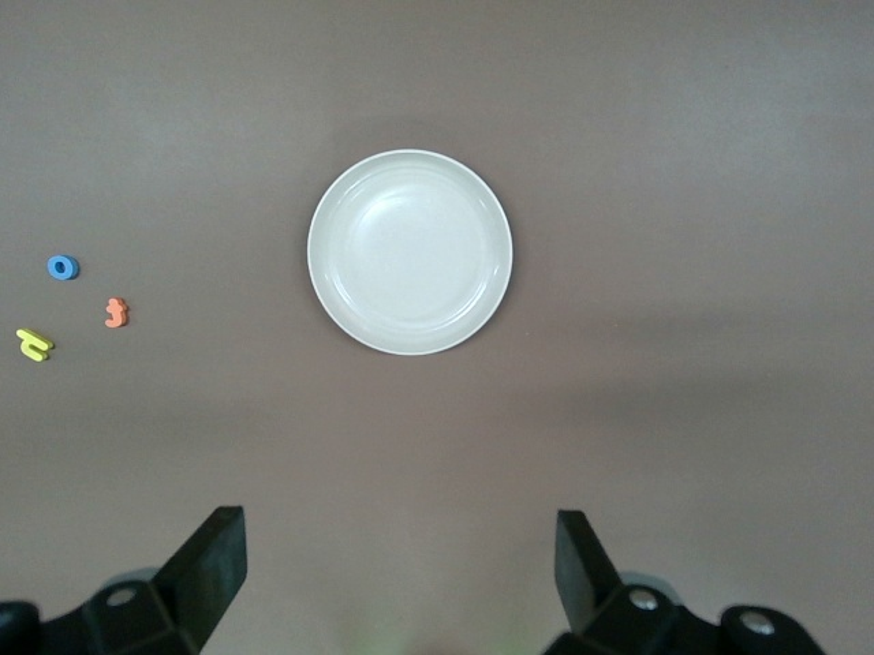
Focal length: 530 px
gap between jaw tips and the plate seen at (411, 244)? In millimetres, please. Just the number.
392
